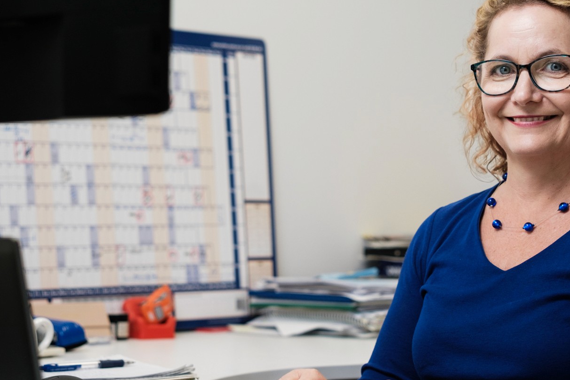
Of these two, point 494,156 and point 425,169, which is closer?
point 494,156

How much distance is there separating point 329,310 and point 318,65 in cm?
76

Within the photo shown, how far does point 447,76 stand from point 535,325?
1638 mm

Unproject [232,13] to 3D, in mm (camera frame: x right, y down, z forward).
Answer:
(-141, -477, 2329)

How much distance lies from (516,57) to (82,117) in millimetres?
870

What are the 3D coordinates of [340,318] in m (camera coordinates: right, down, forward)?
(0.13, 0.31, 2.06)

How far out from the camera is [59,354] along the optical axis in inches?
66.6

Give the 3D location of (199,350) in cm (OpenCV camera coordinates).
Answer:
(-18, 34, 185)

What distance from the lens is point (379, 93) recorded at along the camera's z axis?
8.51 feet

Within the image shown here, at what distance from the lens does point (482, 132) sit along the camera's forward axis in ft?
5.45

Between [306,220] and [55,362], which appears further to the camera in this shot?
[306,220]

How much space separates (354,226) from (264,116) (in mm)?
442

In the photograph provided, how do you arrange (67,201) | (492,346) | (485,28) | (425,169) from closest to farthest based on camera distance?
(492,346) → (485,28) → (67,201) → (425,169)

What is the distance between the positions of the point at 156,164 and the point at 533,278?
1186 millimetres

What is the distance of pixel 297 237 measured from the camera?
7.93 ft

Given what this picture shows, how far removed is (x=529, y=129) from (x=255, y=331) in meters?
1.00

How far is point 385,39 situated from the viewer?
8.58ft

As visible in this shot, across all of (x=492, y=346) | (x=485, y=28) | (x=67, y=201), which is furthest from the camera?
(x=67, y=201)

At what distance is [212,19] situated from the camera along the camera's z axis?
230 cm

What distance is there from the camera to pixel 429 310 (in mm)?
1392

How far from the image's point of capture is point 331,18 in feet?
8.20

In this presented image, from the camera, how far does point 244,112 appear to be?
2322mm
